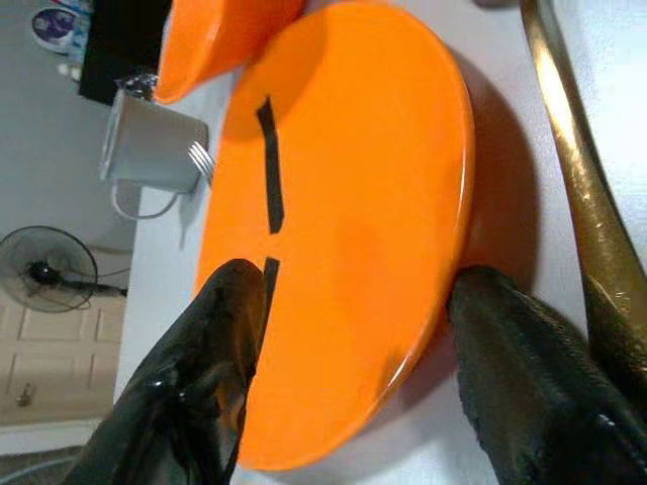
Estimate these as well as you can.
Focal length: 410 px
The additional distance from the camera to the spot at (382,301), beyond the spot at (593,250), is 0.042 m.
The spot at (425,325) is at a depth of 0.101 m.
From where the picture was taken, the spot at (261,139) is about 0.240 m away.
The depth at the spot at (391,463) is 0.123 m.
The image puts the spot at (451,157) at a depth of 0.107 m.
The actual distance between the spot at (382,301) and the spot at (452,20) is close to 0.099 m.
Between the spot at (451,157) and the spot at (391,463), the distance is 0.092 m.
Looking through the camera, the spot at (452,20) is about 0.140 m away.
